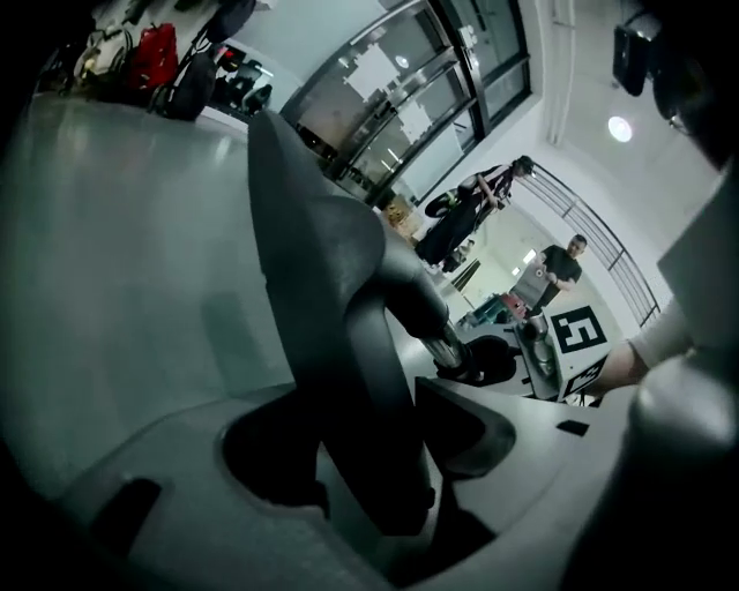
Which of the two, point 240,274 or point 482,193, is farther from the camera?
point 482,193

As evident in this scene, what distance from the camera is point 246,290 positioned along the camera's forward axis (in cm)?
26.0

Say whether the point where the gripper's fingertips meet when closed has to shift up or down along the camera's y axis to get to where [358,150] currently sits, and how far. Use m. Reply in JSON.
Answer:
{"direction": "up", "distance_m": 1.859}

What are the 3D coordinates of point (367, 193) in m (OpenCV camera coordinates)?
(-0.044, -1.541, 2.527)

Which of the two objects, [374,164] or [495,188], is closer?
[495,188]

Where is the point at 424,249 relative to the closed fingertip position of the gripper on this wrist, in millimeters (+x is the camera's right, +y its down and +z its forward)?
(573, -501, 1703)

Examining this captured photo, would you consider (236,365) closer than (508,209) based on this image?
Yes

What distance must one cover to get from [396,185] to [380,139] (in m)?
0.90

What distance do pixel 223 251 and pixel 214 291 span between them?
0.311ft

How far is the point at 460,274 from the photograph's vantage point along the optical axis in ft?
26.05

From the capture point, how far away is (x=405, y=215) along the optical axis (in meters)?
2.62

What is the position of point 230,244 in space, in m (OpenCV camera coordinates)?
(-0.279, -0.094, 0.286)

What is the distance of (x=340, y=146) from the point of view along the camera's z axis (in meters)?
1.73

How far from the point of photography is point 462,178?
2.77 m

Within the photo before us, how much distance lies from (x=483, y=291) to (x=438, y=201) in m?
7.51

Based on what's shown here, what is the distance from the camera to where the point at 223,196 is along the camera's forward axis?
355 mm

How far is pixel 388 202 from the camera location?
2.88 m

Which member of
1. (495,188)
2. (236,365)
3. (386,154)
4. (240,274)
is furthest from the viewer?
(386,154)

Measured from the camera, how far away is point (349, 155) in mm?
1880

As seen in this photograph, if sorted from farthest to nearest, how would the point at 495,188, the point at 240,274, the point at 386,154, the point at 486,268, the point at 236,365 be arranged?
the point at 486,268, the point at 386,154, the point at 495,188, the point at 240,274, the point at 236,365

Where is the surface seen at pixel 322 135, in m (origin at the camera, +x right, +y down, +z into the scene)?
(-0.535, -1.748, 1.529)

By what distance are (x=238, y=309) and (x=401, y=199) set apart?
2.95 m

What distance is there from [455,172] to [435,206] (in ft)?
6.45

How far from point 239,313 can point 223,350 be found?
6.3 cm

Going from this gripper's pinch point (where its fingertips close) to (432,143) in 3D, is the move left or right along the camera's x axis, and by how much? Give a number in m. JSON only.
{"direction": "right", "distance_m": 1.009}

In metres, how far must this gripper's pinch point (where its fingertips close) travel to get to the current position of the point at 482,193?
2.02

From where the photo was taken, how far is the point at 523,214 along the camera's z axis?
3105 millimetres
